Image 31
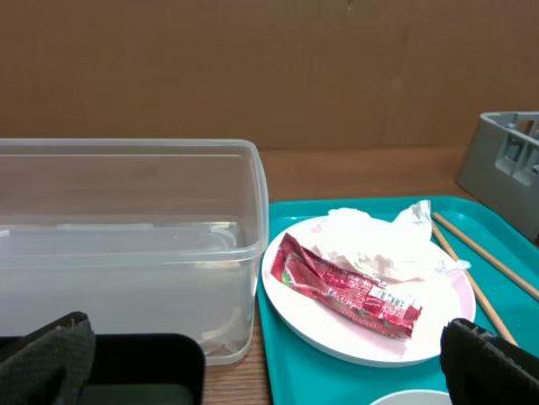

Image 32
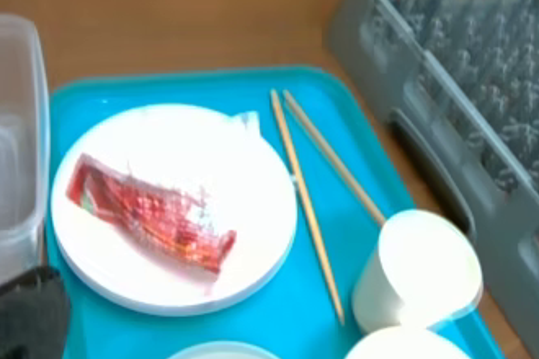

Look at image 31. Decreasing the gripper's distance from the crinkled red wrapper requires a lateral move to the right.
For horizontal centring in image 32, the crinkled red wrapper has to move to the right.
